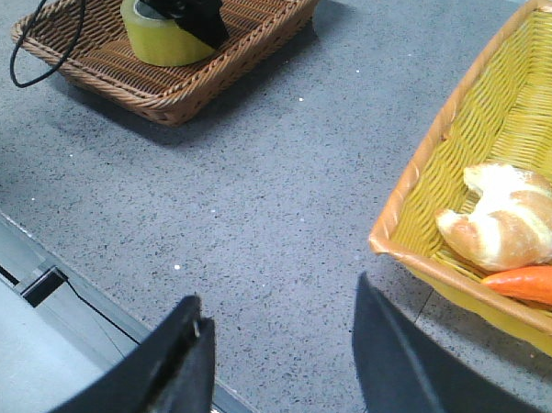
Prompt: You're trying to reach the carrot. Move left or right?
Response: right

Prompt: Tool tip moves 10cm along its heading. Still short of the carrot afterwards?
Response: yep

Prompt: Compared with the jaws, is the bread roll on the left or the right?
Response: right

